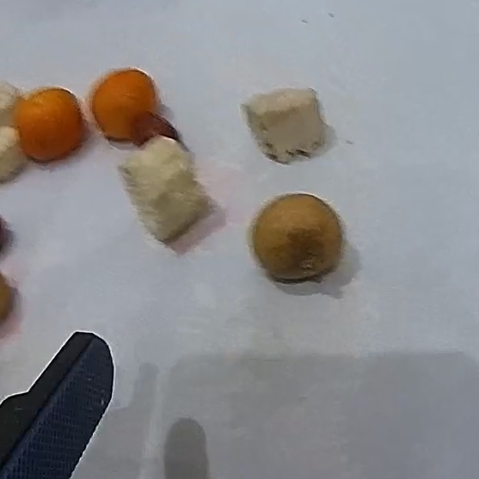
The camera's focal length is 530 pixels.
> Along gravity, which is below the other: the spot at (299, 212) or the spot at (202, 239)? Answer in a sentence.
The one that's lower is the spot at (202, 239).
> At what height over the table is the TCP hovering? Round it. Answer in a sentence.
The fingertips are 0.02 meters off the table.
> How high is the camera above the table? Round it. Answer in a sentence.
The lens's height over the table is 0.14 meters.
